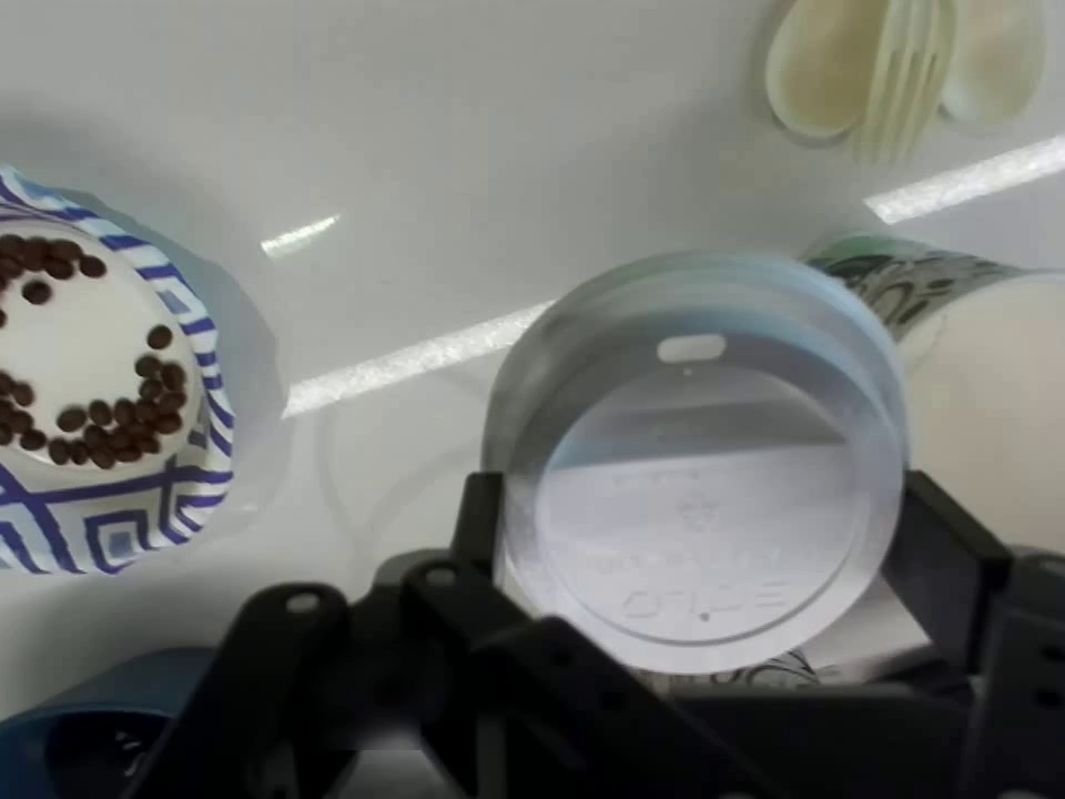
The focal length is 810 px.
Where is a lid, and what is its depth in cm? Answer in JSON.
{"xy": [697, 442], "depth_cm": 14.5}
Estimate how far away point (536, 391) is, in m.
0.150
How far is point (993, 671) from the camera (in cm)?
9.0
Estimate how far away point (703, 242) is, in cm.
29.1
